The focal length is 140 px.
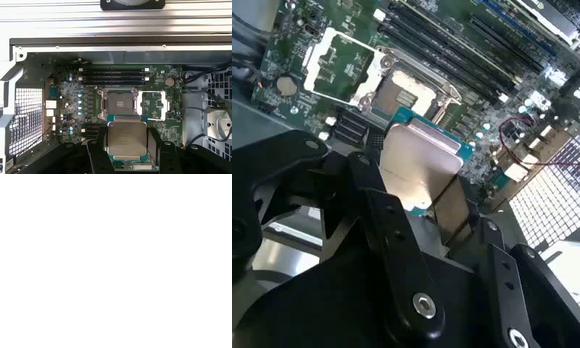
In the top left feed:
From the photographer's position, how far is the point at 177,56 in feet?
0.829

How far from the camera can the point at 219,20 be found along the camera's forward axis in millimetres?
341

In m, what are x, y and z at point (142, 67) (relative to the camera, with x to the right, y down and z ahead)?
(0.059, -0.049, 0.326)

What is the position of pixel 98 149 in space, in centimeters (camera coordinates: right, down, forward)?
(-1.2, 4.1, 9.7)

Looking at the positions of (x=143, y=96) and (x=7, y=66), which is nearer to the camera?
(x=7, y=66)

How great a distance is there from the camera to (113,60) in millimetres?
292

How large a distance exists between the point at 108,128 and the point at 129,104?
0.171 meters

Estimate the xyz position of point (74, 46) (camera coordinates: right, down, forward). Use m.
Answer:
(-0.053, -0.054, 0.184)

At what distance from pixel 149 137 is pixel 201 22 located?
336 millimetres

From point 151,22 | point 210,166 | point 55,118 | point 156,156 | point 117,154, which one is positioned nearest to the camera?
point 210,166

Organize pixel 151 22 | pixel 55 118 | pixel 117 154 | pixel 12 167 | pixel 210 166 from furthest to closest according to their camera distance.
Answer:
pixel 151 22
pixel 55 118
pixel 12 167
pixel 117 154
pixel 210 166

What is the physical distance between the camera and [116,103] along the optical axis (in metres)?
0.326

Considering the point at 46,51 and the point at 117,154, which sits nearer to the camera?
the point at 117,154

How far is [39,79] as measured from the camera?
0.263 meters

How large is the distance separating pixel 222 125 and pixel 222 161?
191mm

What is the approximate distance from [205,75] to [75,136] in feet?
1.107

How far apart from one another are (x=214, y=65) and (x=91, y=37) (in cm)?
29.2

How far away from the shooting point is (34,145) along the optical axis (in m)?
0.272

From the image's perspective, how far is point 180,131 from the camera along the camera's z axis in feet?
1.066

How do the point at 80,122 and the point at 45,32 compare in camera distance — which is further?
the point at 45,32

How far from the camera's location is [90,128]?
32.5 cm

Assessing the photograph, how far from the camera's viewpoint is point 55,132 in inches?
12.89

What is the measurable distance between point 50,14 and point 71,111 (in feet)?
0.826
